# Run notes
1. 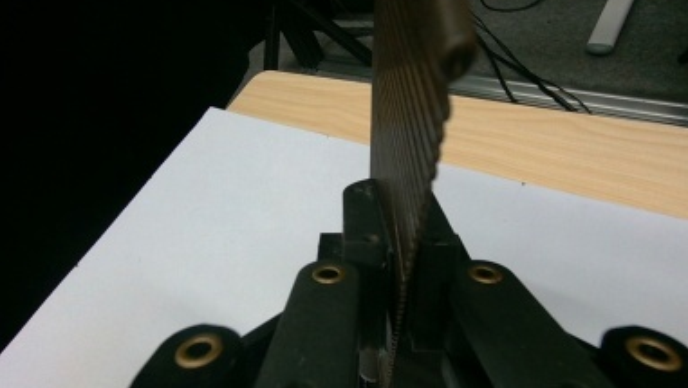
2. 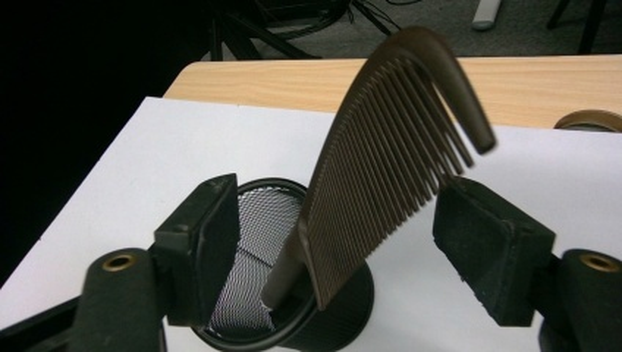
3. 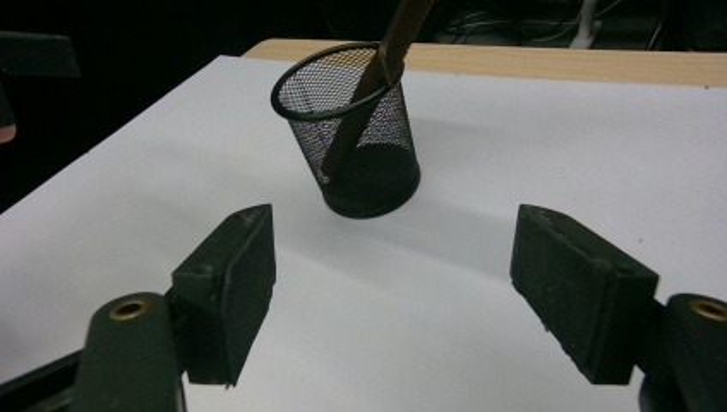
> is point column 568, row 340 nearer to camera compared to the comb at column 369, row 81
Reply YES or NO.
YES.
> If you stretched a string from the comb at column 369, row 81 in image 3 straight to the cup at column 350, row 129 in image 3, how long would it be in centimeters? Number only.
3.4
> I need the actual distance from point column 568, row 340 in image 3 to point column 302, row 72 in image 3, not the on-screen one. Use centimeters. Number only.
24.6
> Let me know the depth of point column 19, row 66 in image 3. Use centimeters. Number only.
23.2
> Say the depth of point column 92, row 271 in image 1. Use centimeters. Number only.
42.6
